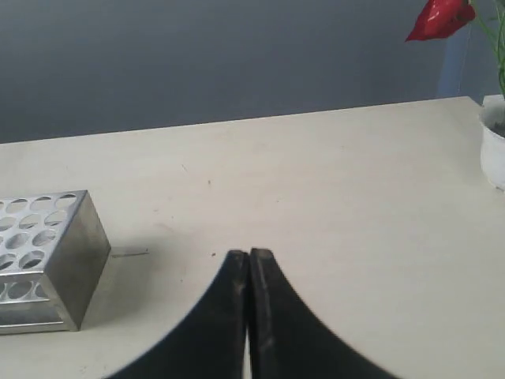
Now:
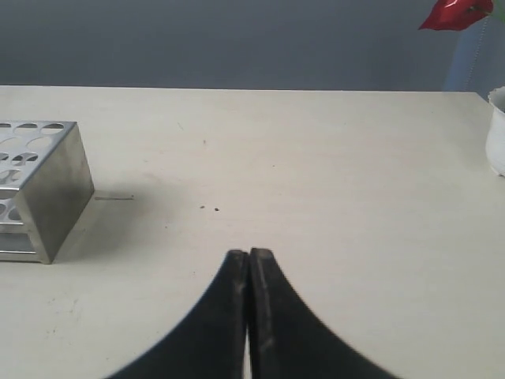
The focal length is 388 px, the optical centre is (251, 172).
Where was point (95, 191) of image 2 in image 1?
[112, 248]
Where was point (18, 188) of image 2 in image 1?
[42, 270]
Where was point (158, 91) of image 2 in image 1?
[159, 132]
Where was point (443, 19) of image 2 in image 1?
[427, 30]
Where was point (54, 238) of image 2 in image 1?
[79, 305]
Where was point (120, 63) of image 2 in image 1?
[119, 99]
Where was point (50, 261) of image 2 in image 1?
[78, 328]
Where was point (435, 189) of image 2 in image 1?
[436, 210]
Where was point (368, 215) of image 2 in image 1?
[372, 247]
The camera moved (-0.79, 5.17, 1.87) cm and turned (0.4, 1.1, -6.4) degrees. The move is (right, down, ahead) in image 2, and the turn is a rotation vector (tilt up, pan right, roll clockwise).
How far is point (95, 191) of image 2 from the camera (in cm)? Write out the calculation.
In image 1: (112, 248)
Lens distortion: small
Corrected for the turn = (112, 248) rotated by (-0.4, -1.1, 6.4) degrees = (96, 235)
Shift in y = 235 - 191 = 44 px
Pixels from centre = 235 - 172 = 63 px
Depth = (focal length * move down - pixels from centre * move ahead) / shift = (388 * 5.17 - 63 * 1.87) / 44 = (2005.96 - 117.81) / 44 = 1888.15 / 44 = 42.9 cm
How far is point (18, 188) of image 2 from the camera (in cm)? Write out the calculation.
In image 1: (42, 270)
Lens distortion: small
Corrected for the turn = (42, 270) rotated by (-0.4, -1.1, 6.4) degrees = (22, 249)
Shift in y = 249 - 188 = 61 px
Pixels from centre = 249 - 172 = 77 px
Depth = (focal length * move down - pixels from centre * move ahead) / shift = (388 * 5.17 - 77 * 1.87) / 61 = (2005.96 - 143.99) / 61 = 1861.97 / 61 = 30.5 cm
